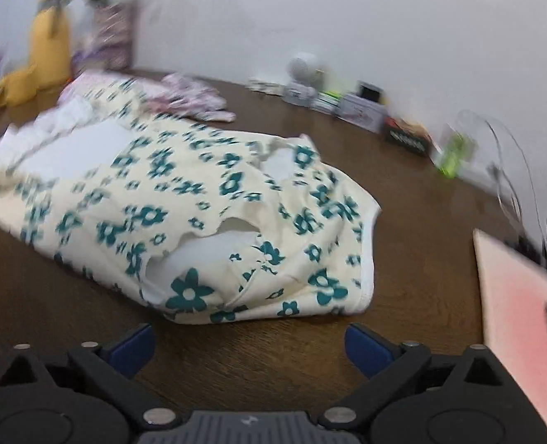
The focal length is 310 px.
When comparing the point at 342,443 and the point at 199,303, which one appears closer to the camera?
the point at 342,443

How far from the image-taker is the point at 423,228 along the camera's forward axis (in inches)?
12.79

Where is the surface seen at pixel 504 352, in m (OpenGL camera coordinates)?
(0.182, -0.093, -0.176)

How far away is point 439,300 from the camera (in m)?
0.23

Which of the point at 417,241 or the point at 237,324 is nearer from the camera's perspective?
the point at 237,324

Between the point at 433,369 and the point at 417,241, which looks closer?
the point at 433,369

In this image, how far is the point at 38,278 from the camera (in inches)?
6.93

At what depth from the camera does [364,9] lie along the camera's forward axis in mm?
556

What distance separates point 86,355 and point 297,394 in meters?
0.11

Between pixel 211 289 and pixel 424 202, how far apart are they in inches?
13.11

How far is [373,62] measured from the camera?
0.61 metres

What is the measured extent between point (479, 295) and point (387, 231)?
0.379ft

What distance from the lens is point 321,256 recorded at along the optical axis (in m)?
0.22

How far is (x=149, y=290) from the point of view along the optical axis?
0.557ft

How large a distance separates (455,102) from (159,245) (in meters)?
0.66

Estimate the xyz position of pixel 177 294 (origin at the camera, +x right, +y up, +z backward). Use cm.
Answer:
(-5.1, -3.8, -15.8)

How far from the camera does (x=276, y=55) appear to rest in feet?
2.26

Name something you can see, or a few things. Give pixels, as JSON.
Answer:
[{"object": "pink book", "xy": [520, 323]}]
